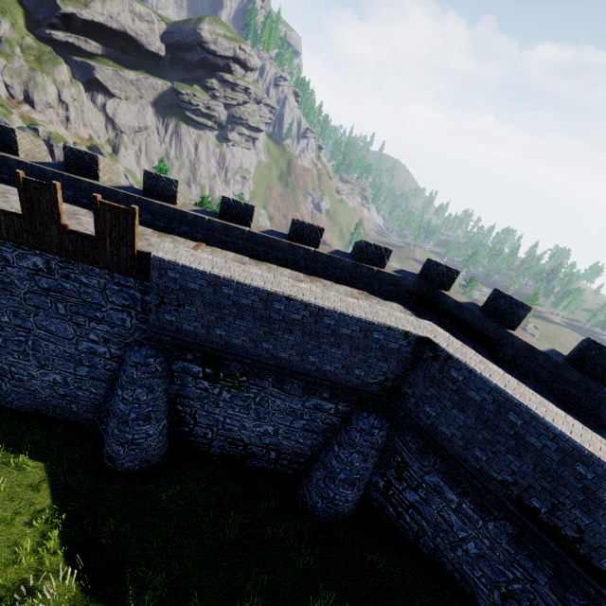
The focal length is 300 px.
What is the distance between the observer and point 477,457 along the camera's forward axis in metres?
8.23

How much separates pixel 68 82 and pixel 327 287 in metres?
82.6

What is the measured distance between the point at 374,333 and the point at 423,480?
5.54m

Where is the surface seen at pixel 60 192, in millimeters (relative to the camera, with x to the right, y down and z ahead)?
(-6500, -2952, 8109)

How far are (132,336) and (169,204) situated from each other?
515cm

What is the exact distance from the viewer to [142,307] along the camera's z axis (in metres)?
9.73

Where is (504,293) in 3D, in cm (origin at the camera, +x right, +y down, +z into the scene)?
(726, -36, 1094)

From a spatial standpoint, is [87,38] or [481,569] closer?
[481,569]

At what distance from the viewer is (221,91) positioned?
262 ft

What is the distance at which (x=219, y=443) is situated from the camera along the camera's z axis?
12.8 m

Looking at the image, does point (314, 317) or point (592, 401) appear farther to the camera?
point (592, 401)

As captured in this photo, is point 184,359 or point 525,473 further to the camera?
point 184,359

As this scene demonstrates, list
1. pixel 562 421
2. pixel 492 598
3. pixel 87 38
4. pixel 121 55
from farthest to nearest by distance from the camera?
1. pixel 121 55
2. pixel 87 38
3. pixel 492 598
4. pixel 562 421

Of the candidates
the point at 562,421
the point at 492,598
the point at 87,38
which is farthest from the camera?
the point at 87,38

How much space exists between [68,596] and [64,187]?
1313cm

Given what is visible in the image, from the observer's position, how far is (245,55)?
77.9 m

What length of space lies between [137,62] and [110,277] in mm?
92395

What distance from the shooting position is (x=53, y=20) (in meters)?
62.0

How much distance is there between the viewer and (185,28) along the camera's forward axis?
237 feet

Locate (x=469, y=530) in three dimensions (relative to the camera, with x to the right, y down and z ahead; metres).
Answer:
(5.06, 6.93, 9.22)

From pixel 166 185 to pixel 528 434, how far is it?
13.7 metres

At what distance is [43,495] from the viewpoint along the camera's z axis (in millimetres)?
10180

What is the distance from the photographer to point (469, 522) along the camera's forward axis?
9180 mm
